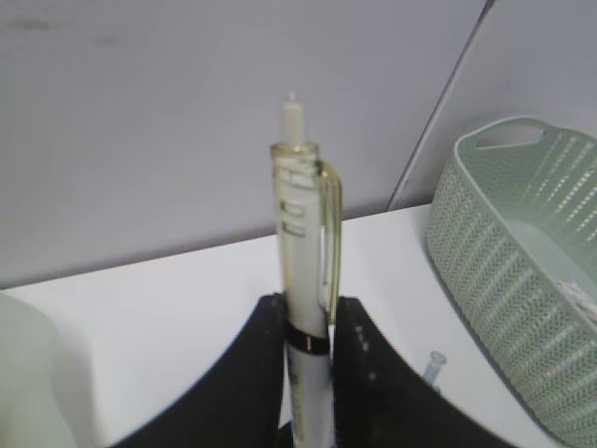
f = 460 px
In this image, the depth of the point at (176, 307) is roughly 36 centimetres.
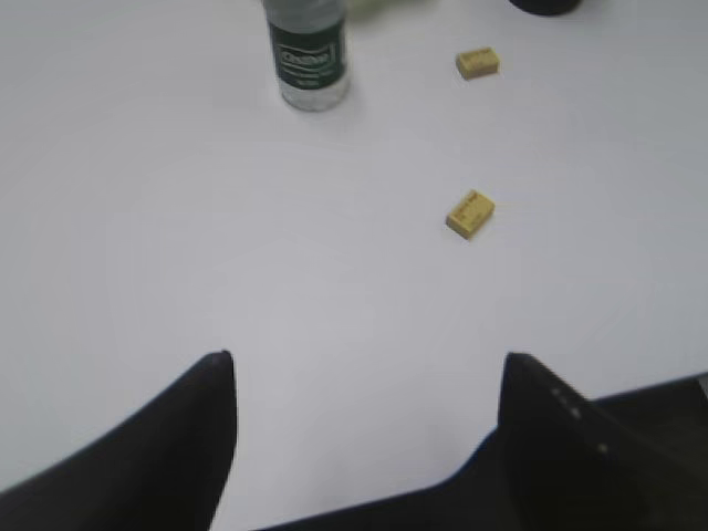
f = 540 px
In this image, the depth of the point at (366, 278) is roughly 36 centimetres.
